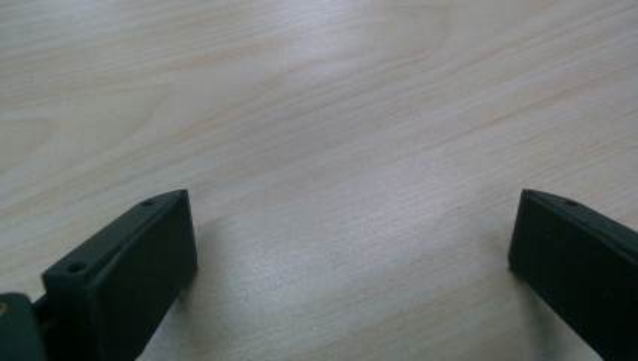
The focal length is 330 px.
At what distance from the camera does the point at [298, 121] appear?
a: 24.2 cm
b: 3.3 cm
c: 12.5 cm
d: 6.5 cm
c

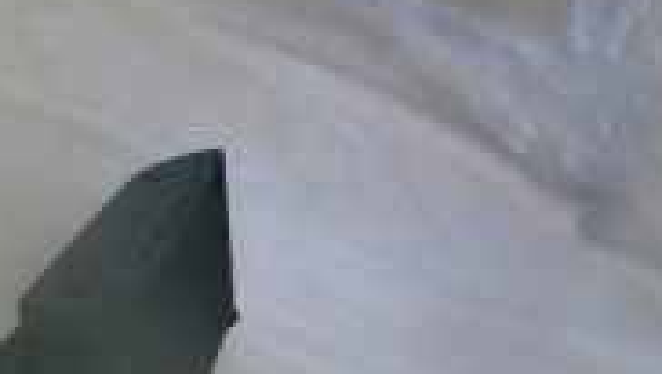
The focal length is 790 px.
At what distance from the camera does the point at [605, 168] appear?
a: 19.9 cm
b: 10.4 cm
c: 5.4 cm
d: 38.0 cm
a

